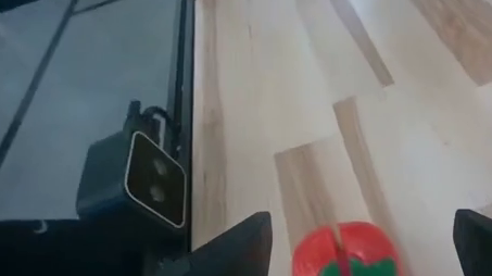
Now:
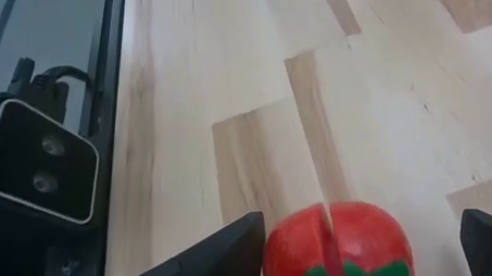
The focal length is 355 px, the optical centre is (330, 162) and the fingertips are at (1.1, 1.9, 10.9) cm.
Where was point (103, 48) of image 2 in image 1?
[179, 91]
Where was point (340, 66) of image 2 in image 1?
[378, 111]
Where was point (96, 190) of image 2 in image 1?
[185, 202]
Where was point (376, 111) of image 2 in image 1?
[408, 147]
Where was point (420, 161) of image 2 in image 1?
[444, 187]
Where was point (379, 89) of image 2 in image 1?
[410, 130]
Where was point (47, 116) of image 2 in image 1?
[156, 145]
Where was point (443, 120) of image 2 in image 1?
[461, 154]
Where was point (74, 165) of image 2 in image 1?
[172, 183]
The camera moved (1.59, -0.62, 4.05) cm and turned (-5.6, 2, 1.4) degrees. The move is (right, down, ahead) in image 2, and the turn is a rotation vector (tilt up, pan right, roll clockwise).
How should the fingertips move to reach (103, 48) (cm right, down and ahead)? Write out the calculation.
Same point in image 1: (179, 91)
Lens distortion: small
With the camera's turn undone = (179, 91) rotated by (5.6, -2, -1.4) degrees = (158, 57)
Parallax in x = 158 - 103 = 55 px
Pixels from centre = 158 - 330 = -172 px
Depth = (focal length * move right - pixels from centre * move ahead) / parallax = (355 * 1.59 - (-172) * 4.05) / 55 = (564.45 - (-696.6)) / 55 = 1261.05 / 55 = 22.9 cm
Right of the camera ~ -14.8 cm
Down from the camera ~ -7.5 cm
From the fingertips = (right, down, depth) - fingertips = (-14.8, -7.5, 22.9) - (1.1, 1.9, 10.9) = (-15.9, -9.4, 12.0) cm
If I closed now, would that point be between the fingertips? no
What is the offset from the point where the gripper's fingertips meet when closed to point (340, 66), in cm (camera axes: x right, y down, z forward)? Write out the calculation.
Same point in image 1: (378, 111)
Lens distortion: small
With the camera's turn undone = (378, 111) rotated by (5.6, -2, -1.4) degrees = (365, 74)
Parallax in x = 365 - 340 = 25 px
Pixels from centre = 365 - 330 = 35 px
Depth = (focal length * move right - pixels from centre * move ahead) / parallax = (355 * 1.59 - 35 * 4.05) / 25 = (564.45 - 141.75) / 25 = 422.7 / 25 = 16.9 cm
Right of the camera = (x - centre x) * depth / focal length = (340 - 330) * 16.9 / 355 = 0.5 cm
Down from the camera = (y - centre y) * depth / focal length = (66 - 162) * 16.9 / 355 = -4.6 cm
From the fingertips = (right, down, depth) - fingertips = (0.5, -4.6, 16.9) - (1.1, 1.9, 10.9) = (-0.6, -6.5, 6.0) cm
If I closed now, would that point be between the fingertips? no
